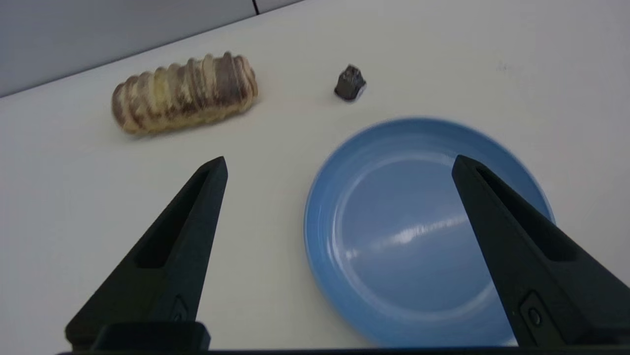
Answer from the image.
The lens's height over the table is 0.285 m.
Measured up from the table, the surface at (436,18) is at 0.000 m.
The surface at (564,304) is 0.208 m above the table.
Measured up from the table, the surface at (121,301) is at 0.218 m.
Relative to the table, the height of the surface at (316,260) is 0.023 m.
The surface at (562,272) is 0.206 m above the table.
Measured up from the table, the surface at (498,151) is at 0.026 m.
